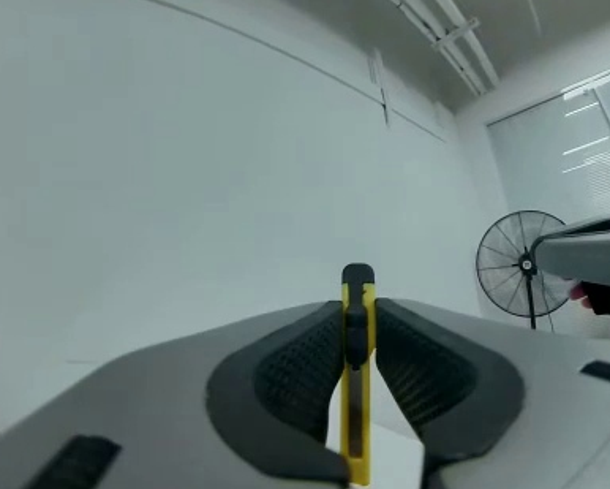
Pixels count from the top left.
Input: how far away is point x=269, y=193 from the camera in this shot
No need to be exact. Use a full sentence.
Output: In camera coordinates, point x=269, y=193 has a depth of 76cm.
Input: How far off is point x=522, y=127 from whoever took this picture? No need to be exact. Use a full sentence.
Output: Point x=522, y=127 has a depth from the camera of 133cm.
Input: Kindly provide the distance between point x=258, y=282 and point x=485, y=310. No need to be exact. Use a full sentence.
Output: Point x=258, y=282 and point x=485, y=310 sit about 176cm from each other.
Input: Depth ordering question: point x=563, y=206 in front of point x=258, y=282 relative to the camera? (yes/no)
Output: no
Input: What's the as-the-crow-flies distance from point x=269, y=193 to point x=563, y=206? No need to be exact. Use a full sentence.
Output: In the real scene, point x=269, y=193 and point x=563, y=206 are separated by 213cm, point to point.
Input: Measure point x=522, y=127 to point x=199, y=303, straight line. No need to be exact. Use a full sentence.
Output: Taking depth into account, point x=522, y=127 and point x=199, y=303 are 246cm apart.
Input: What depth would a depth sensor at the camera report for point x=492, y=152? No need to be exact. Use a full sentence.
Output: Seen from the camera, point x=492, y=152 lies at a depth of 158cm.
Input: depth of point x=485, y=310
No need to be exact. Use a full sentence.
Output: Seen from the camera, point x=485, y=310 lies at a depth of 154cm.
